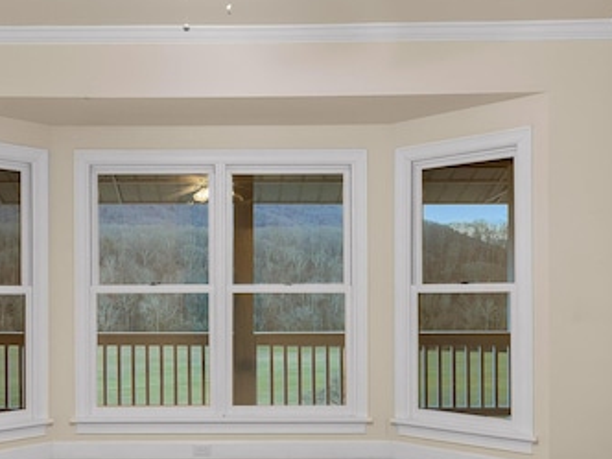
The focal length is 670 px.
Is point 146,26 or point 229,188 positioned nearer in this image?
point 146,26

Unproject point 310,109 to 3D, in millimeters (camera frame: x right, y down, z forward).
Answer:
(13, -734, 4297)

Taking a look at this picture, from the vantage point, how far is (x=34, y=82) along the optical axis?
390 cm

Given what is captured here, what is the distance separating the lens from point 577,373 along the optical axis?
13.4 ft

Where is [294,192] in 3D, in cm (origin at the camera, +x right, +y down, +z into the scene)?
(-10, -25, 478)

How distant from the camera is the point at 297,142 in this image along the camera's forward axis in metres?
4.69

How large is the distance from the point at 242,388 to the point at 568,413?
80.1 inches

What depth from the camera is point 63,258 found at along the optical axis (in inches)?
173

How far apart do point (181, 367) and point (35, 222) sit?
141 cm

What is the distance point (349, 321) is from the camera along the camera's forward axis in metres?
4.66

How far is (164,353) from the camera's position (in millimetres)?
4591

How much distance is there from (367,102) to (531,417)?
6.94ft

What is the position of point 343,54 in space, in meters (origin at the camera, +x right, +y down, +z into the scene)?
(0.20, -1.02, 4.13)

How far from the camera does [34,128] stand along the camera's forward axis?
172 inches

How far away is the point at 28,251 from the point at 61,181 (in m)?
0.53

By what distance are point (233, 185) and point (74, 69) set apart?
1.31 metres

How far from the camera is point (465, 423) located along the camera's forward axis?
4.33 metres

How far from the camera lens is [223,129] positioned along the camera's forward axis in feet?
15.2

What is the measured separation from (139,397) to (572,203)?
3.03 meters
